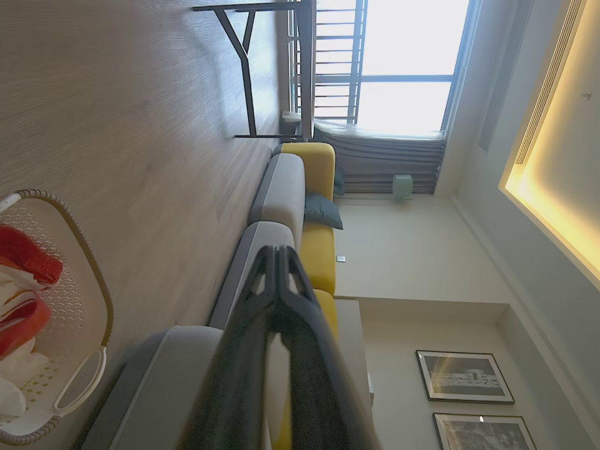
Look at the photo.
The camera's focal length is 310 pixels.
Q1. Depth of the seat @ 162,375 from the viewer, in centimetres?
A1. Roughly 68.2 centimetres

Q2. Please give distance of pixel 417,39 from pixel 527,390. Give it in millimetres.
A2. Roughly 3636 millimetres

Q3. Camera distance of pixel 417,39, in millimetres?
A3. Roughly 3509 millimetres

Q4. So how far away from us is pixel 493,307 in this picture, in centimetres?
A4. Roughly 284.1 centimetres

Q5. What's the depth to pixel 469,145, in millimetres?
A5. Roughly 3928 millimetres

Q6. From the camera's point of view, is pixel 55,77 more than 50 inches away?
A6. No

